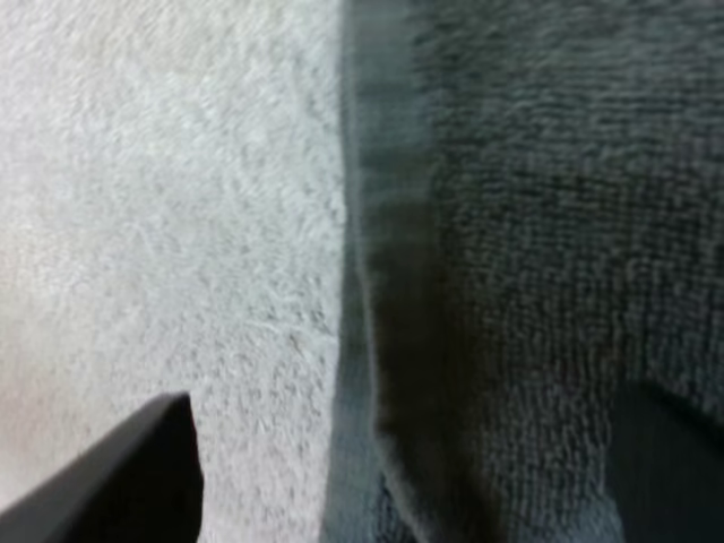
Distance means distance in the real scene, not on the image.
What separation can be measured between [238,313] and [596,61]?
11.9 cm

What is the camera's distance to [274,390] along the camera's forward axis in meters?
0.197

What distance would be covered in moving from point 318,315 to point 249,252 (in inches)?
1.06

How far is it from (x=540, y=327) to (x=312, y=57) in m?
0.076

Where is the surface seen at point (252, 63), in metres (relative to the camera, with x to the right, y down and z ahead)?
(-0.028, -0.052, 0.164)

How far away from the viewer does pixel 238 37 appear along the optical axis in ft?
0.537

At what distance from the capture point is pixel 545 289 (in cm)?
13.4

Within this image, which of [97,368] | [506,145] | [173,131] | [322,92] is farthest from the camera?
[97,368]

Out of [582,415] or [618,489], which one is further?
[582,415]

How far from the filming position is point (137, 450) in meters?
0.083

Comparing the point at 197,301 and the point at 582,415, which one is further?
the point at 197,301

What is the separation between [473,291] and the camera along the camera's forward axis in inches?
5.69

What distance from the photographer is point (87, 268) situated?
23.8 centimetres

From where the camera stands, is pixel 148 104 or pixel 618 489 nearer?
pixel 618 489

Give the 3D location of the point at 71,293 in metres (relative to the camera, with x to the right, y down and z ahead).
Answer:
(-0.107, 0.004, 0.250)

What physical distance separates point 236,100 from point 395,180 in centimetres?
5.0

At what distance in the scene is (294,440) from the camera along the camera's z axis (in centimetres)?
19.7

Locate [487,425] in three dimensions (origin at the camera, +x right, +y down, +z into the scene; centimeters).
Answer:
(2.6, 3.2, 15.3)

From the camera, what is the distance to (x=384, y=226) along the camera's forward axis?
0.152 metres

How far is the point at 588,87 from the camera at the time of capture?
0.118 m

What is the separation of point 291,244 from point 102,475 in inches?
4.07

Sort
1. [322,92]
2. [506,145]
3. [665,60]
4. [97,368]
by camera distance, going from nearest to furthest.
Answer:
[665,60] < [506,145] < [322,92] < [97,368]
